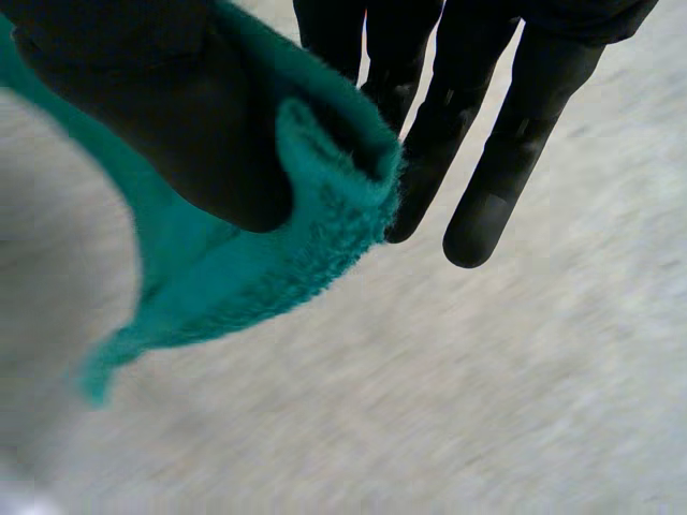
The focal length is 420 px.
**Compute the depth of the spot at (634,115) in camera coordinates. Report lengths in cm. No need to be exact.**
The depth is 69 cm.

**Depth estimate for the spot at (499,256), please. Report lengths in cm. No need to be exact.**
60 cm or so.

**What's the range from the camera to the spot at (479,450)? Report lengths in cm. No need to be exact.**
Approximately 56 cm.

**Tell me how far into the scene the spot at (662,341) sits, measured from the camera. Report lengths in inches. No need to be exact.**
It's roughly 25 in from the lens.

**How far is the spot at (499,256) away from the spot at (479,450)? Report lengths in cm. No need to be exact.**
~26 cm

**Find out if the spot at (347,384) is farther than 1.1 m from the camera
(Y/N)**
N

